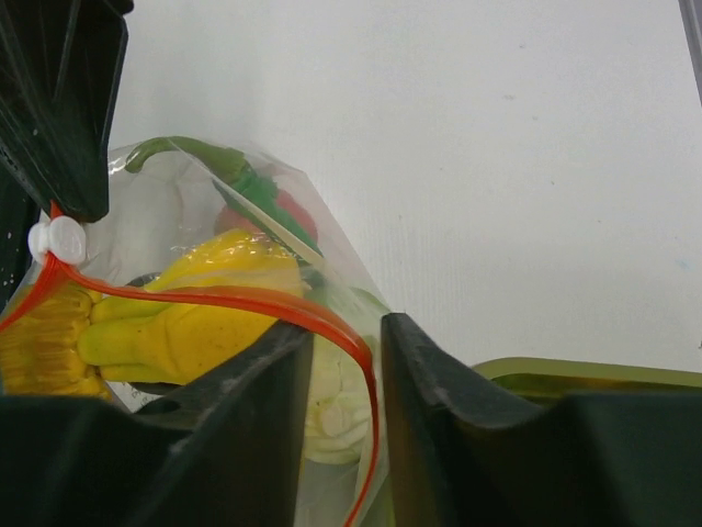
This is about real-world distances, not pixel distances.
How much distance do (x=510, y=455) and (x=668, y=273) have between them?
0.562 metres

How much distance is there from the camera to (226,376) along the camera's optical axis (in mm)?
90

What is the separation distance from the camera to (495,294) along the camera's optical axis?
44.8 cm

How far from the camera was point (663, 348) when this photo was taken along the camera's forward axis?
0.474 m

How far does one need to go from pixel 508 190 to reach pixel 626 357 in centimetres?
20.2

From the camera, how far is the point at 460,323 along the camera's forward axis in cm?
43.2

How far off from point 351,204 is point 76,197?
300 millimetres

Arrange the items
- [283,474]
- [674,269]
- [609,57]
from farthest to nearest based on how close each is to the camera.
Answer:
1. [609,57]
2. [674,269]
3. [283,474]

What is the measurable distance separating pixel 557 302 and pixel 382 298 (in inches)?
7.06

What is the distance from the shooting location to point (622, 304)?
1.565 feet

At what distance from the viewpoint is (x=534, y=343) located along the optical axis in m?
0.444

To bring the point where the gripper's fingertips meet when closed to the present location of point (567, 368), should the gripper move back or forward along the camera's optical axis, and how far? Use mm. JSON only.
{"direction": "forward", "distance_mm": 109}

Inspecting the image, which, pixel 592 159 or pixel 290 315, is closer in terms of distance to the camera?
pixel 290 315

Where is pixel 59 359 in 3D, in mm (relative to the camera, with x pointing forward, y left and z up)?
(172, 106, -35)

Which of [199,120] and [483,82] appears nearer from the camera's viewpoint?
[199,120]

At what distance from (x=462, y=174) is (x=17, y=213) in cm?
39.2

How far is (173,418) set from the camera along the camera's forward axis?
0.039 metres

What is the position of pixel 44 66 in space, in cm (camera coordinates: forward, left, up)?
(14.8, 9.7, 6.2)

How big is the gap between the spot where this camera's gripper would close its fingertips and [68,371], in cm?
10.7

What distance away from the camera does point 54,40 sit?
0.151 meters

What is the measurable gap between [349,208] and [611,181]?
0.300 m

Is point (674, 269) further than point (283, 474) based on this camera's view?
Yes

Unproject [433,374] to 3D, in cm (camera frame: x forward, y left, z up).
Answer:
(9.0, -1.6, -2.1)

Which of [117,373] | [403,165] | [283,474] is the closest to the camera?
[283,474]

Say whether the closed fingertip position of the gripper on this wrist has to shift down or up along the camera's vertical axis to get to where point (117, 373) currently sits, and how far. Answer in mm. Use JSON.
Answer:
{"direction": "down", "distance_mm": 23}

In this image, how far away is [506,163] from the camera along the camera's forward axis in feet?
1.602

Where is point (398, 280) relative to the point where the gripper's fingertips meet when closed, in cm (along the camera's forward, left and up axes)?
(28.0, -4.5, 0.2)
